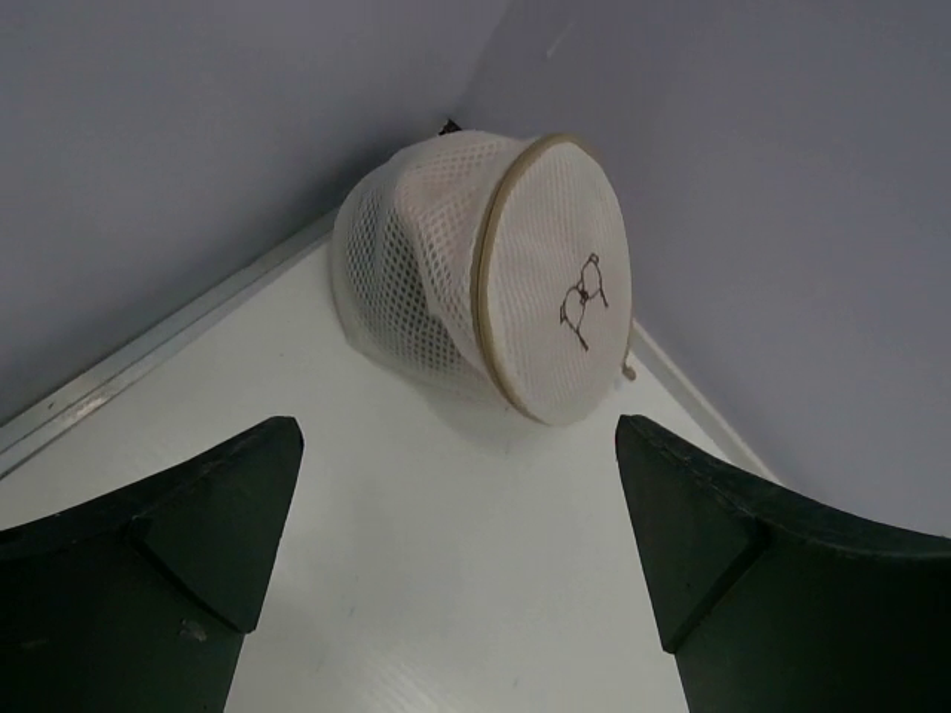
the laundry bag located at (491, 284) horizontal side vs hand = right
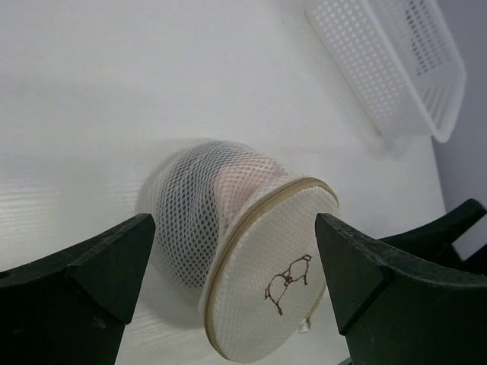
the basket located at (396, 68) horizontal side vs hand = right
